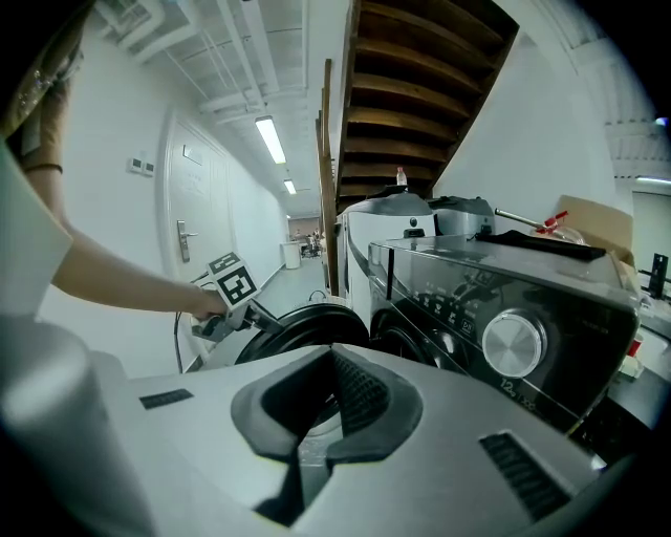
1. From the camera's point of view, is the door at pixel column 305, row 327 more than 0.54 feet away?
Yep
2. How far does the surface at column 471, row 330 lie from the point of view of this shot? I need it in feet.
0.5 feet or so.
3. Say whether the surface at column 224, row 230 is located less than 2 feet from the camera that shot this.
Nope
